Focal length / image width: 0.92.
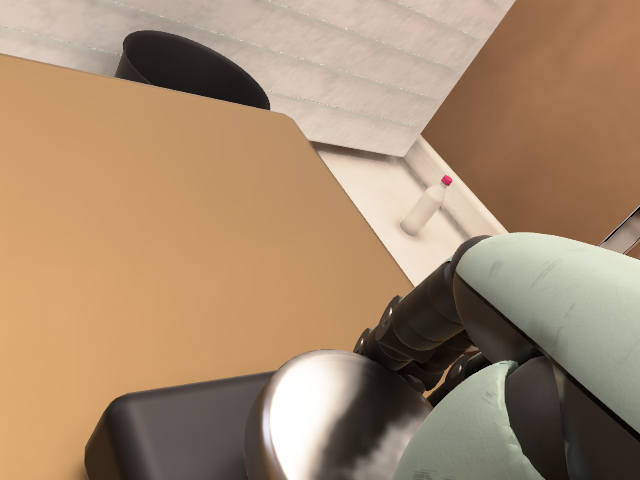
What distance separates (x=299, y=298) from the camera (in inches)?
11.82

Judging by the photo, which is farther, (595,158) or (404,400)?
(595,158)

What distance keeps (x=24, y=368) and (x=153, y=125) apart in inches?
7.45

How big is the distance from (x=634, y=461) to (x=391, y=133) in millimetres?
2078

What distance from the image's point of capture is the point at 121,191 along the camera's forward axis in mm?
291

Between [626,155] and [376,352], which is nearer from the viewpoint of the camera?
[376,352]

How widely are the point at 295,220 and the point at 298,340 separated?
0.097m

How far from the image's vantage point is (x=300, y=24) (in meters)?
1.573

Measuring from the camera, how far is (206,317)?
0.846ft

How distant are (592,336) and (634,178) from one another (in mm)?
2380

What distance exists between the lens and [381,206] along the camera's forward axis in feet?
6.334

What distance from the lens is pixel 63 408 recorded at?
0.195 metres

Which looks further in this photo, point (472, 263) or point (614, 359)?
point (472, 263)

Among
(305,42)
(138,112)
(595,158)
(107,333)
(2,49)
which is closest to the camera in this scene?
(107,333)

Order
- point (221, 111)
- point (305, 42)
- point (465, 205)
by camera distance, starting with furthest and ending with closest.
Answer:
point (465, 205)
point (305, 42)
point (221, 111)

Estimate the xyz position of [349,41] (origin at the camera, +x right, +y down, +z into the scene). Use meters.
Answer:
(0.085, -0.571, 1.694)

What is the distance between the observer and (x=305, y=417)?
15.1 centimetres

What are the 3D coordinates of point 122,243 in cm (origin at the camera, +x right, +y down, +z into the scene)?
(-8.9, 0.2, 26.5)

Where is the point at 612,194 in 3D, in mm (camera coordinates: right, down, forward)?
(1103, -172, 2222)

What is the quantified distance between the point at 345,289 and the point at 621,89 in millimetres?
2265

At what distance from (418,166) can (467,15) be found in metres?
0.590

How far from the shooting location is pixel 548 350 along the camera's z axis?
0.280 ft

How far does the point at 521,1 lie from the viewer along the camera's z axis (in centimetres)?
252.4
